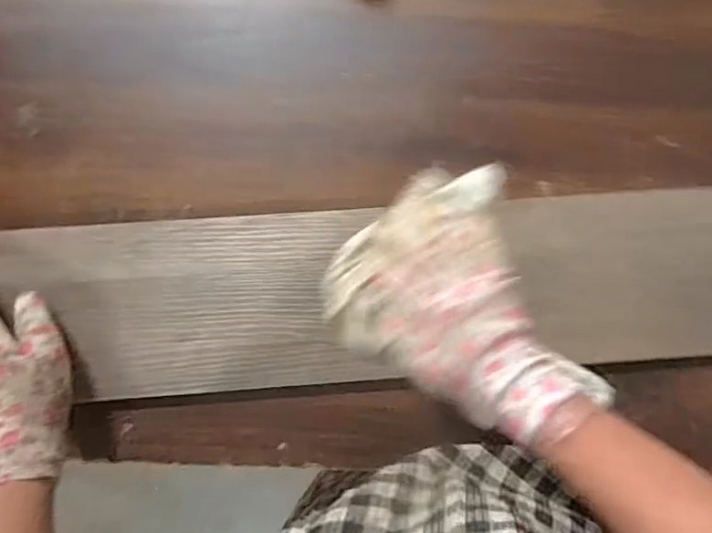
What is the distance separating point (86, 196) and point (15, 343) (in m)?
0.129

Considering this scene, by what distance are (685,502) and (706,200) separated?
0.252 metres

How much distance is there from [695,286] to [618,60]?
205 mm

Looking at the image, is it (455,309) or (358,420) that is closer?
(455,309)

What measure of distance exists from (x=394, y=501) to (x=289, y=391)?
0.140m

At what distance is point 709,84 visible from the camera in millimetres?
449

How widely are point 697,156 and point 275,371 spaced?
0.401 meters

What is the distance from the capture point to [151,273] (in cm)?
45.7

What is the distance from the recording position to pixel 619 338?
445 mm

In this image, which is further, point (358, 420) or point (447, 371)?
point (358, 420)

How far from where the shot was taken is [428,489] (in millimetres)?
367

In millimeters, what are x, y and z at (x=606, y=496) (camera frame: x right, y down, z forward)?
(160, 145, 356)

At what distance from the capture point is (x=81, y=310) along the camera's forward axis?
1.507 ft

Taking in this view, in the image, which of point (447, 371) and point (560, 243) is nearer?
point (447, 371)

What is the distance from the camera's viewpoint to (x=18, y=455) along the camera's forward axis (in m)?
0.403

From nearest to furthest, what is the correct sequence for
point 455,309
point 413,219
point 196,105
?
point 455,309
point 413,219
point 196,105

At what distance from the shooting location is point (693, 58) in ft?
1.469

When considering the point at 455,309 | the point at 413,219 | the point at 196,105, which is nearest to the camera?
the point at 455,309

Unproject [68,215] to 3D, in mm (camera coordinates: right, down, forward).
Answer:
(-237, -45, 487)

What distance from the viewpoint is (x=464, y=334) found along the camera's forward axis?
39.3cm

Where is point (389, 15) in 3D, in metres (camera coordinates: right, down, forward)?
(0.030, -0.226, 0.478)

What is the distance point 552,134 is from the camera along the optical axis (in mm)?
468

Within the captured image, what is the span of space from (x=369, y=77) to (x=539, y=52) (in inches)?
6.04
